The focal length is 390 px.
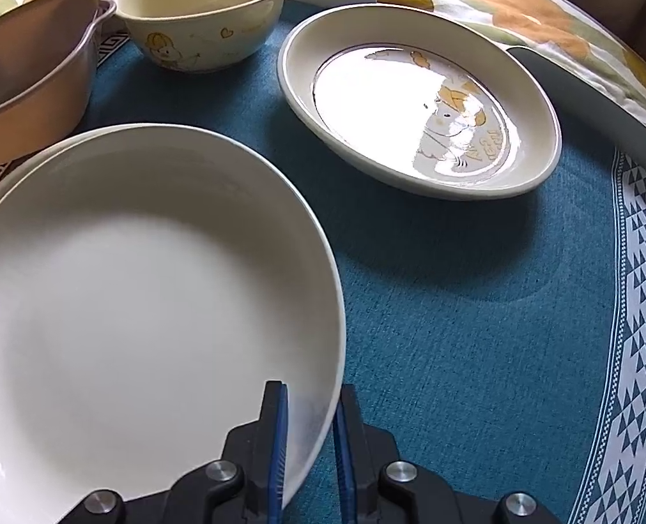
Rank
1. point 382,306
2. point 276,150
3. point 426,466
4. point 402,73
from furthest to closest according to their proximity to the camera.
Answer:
point 402,73
point 276,150
point 382,306
point 426,466

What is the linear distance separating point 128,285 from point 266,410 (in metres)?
0.088

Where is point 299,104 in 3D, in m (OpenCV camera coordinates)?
(-0.011, -0.076, 0.178)

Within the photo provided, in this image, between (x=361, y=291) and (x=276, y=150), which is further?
(x=276, y=150)

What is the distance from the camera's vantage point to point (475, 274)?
184mm

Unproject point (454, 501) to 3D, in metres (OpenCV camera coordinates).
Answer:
(0.027, 0.047, 0.064)

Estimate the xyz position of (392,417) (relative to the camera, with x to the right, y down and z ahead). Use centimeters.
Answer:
(2.9, 6.4, 15.2)

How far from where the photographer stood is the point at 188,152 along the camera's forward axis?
149mm

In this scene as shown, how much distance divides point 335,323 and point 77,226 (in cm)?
12.3

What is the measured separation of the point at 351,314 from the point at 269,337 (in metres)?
0.045

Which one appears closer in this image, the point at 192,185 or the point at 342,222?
the point at 192,185

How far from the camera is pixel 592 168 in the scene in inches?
9.10

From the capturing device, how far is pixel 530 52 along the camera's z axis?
0.227 m

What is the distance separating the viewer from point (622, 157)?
0.238 metres

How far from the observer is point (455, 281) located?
181 mm

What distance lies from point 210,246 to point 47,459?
0.367 feet

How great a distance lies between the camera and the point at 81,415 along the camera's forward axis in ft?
0.411

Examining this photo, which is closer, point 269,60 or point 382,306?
point 382,306

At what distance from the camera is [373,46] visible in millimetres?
243

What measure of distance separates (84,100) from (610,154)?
0.375 m

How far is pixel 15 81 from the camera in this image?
0.212 m

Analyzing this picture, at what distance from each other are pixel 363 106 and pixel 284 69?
0.170 ft

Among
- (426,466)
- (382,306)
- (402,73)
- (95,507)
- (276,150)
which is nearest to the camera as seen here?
(95,507)
